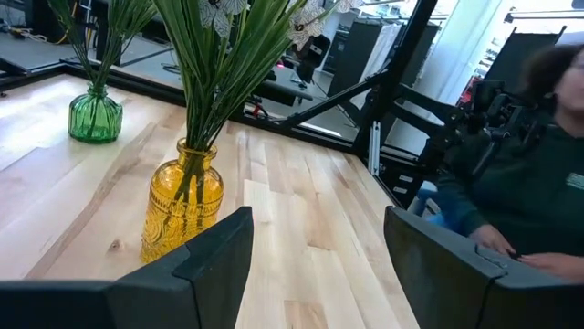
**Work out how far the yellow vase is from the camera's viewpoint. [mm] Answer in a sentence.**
From where the picture was taken, the yellow vase is about 246 millimeters away.

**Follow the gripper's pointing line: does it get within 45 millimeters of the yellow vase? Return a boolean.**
false

